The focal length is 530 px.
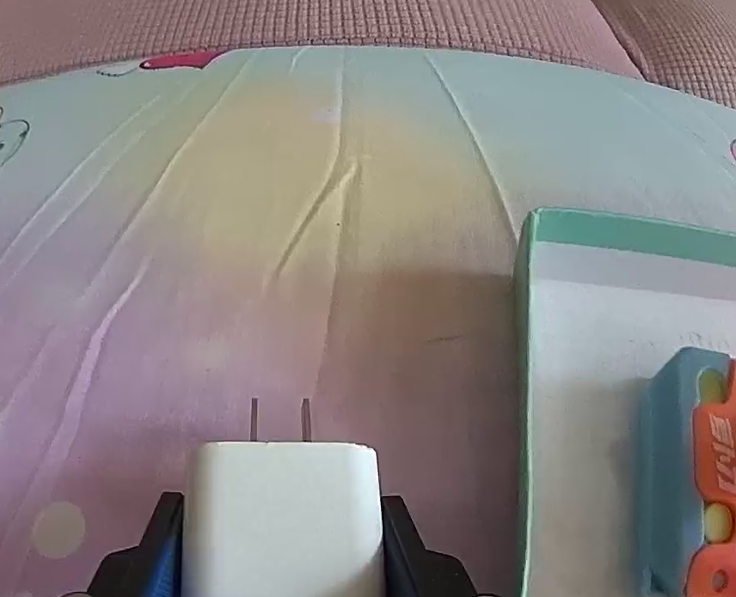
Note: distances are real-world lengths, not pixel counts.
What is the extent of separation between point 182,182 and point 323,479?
14.8cm

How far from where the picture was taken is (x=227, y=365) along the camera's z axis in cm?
15.6

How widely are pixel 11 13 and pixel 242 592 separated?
1.973 feet

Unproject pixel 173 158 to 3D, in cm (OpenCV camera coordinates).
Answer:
(-8.1, -6.2, 21.1)

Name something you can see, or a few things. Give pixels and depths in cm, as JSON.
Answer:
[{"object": "green-rimmed white tray", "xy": [527, 364], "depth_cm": 12.1}, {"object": "white plug adapter", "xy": [282, 536], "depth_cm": 8.8}]

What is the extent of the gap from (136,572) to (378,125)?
0.192 meters

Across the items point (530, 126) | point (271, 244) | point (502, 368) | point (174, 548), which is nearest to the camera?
point (174, 548)

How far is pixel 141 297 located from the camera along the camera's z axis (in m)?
0.170

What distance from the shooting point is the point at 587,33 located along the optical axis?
327 mm

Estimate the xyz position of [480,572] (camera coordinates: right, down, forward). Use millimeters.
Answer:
(31, 69, 121)

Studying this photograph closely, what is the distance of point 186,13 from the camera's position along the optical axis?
0.331 m

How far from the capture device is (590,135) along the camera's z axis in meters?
0.217

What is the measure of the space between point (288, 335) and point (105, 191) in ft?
0.364

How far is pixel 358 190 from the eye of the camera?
0.195 meters

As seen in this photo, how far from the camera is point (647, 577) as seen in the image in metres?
0.105

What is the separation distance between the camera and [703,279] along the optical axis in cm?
15.7

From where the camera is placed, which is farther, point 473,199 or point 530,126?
point 530,126

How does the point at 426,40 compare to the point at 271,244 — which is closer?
the point at 271,244
